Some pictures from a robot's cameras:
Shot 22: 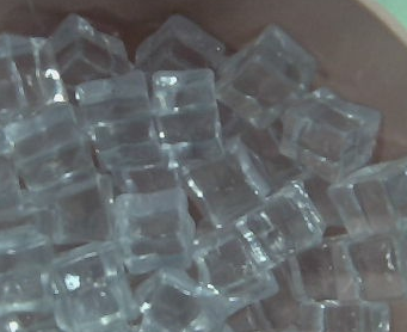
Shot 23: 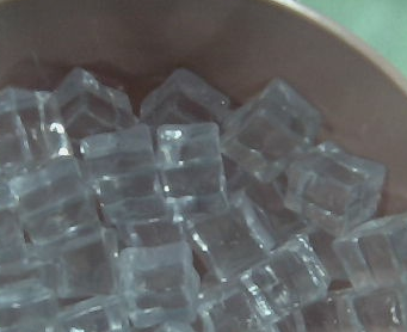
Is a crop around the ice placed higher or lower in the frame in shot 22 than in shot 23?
higher
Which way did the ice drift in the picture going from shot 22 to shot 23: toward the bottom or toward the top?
toward the bottom
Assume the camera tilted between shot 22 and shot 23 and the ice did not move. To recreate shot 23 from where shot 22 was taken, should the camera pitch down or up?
up
